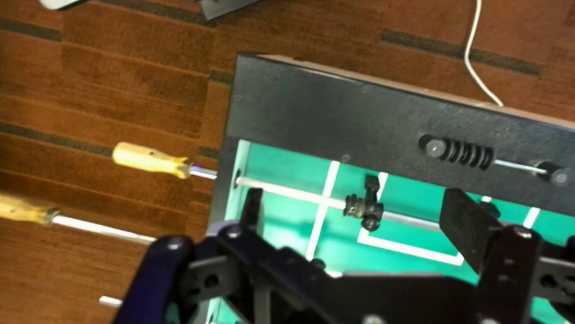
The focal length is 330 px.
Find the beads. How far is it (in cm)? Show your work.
Location: (469, 153)
Edge pixels: (465, 165), (470, 143)
Size in the image = sqrt((470 - 465)^2 + (165 - 143)^2) = 23 px
Physical size: about 2.9 cm
Distance = focal length * physical size / size in the image = 330 * 2.9 / 23 = 41.6 cm
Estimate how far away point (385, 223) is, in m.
0.606
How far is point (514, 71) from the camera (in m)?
1.197
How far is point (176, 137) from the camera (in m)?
1.439
